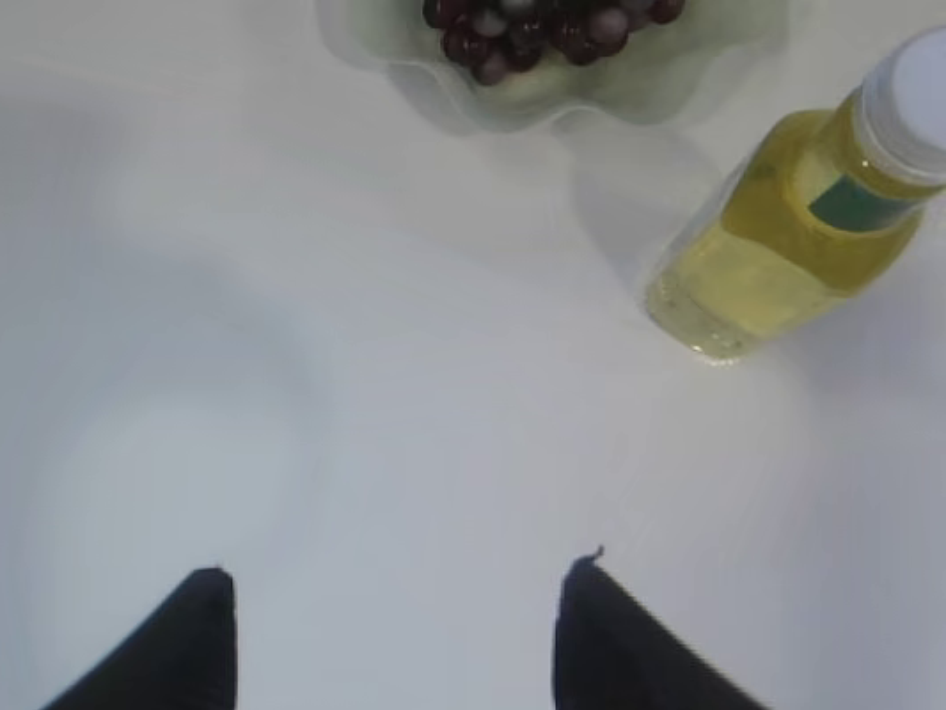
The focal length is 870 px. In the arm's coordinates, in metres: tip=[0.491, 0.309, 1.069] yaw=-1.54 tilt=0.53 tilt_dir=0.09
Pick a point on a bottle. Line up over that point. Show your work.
Bottle: pixel (813, 217)
Spot straight below the gripper: (407, 566)
Error right in the picture: about 0.133 m
Error up in the picture: about 0.118 m
Picture right, in the arm's axes = (cos(yaw), sin(yaw)) = (cos(-1.54), sin(-1.54)) = (0.031, -1.000)
Picture up, in the arm's axes = (-sin(yaw), cos(yaw)) = (1.000, 0.031)
Move = error right * picture right + error up * picture up = 0.133 * (0.031, -1.000) + 0.118 * (1.000, 0.031) = (0.122, -0.129) m
New position = tip + move = (0.491, 0.309) + (0.122, -0.129) = (0.613, 0.180) m
Length of the move = sqrt(0.122^2 + (-0.129)^2) = 0.178 m
Lined up already (within 0.02 m)? 0.178 >= 0.02, so no
